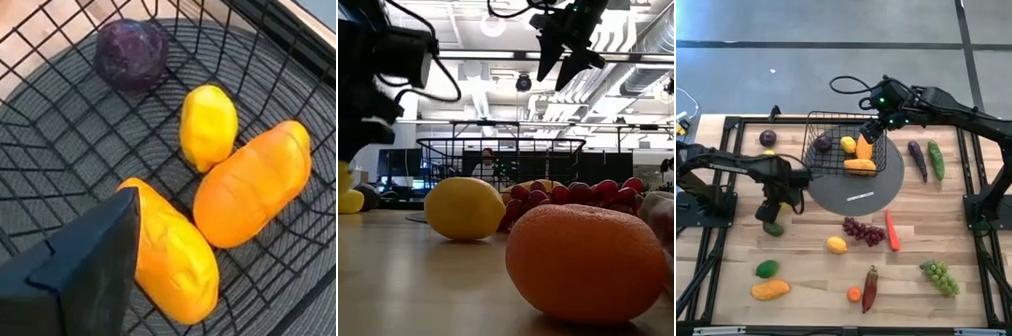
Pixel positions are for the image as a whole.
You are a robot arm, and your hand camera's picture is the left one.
the small lemon at <208, 125> longest dimension: 6.9 cm
the purple plum at <129, 54> range from camera: 34.2 cm
breadth of the purple plum at <129, 54>: 6.0 cm
object width the small lemon at <208, 125>: 4.7 cm
the small lemon at <208, 125> depth value: 32.3 cm
